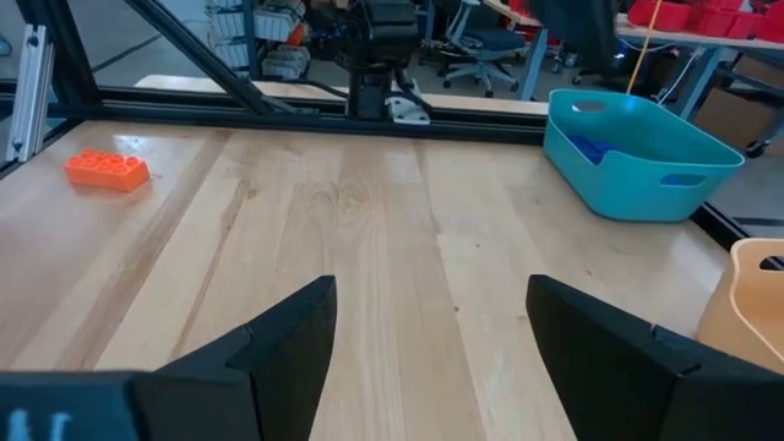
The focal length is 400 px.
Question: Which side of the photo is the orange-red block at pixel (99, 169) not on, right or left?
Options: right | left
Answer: right

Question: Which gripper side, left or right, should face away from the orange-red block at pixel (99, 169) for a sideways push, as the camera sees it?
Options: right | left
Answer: right

